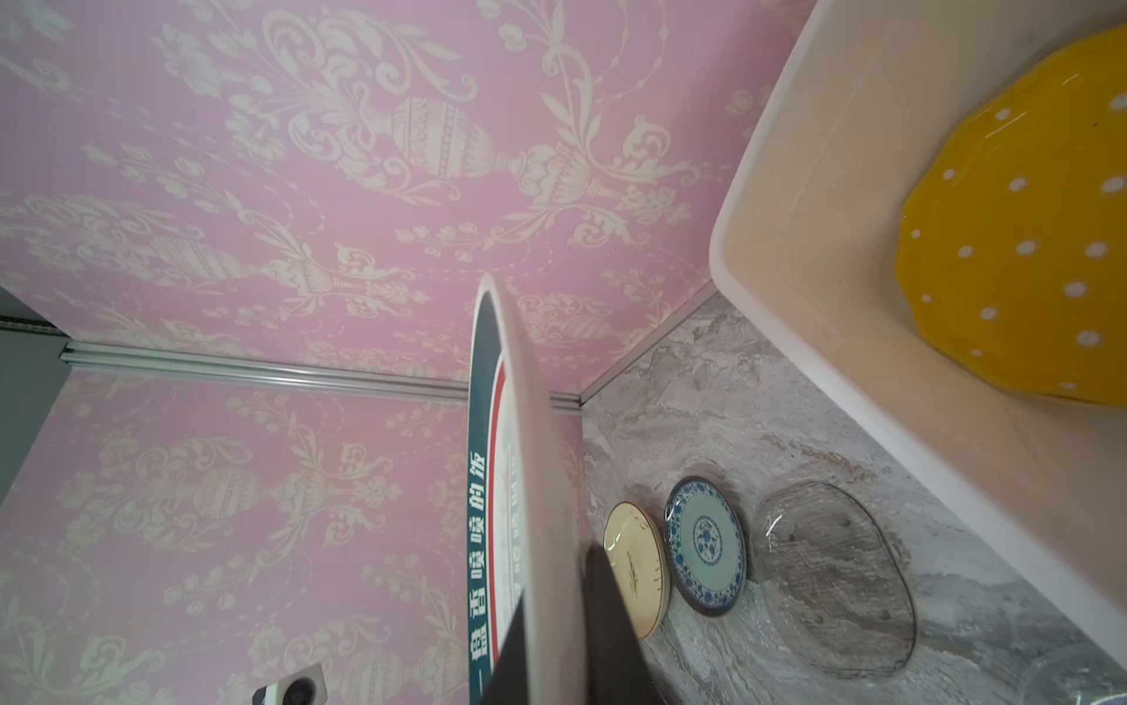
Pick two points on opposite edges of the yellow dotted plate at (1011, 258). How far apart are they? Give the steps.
Actual span ~ 18.3 cm
Edges: (1011, 86), (1011, 389)
Span in pixels = 389 - 86 = 303 px
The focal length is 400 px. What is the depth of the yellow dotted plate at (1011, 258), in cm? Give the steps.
Distance from the camera = focal length * actual span / span in pixels = 400 * 18.3 / 303 = 24.2 cm
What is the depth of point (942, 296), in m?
0.282
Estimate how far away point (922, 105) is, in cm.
27.0
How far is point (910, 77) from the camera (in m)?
0.259
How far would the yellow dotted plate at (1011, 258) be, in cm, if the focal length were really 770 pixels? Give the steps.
Distance from the camera = focal length * actual span / span in pixels = 770 * 18.3 / 303 = 46.5 cm
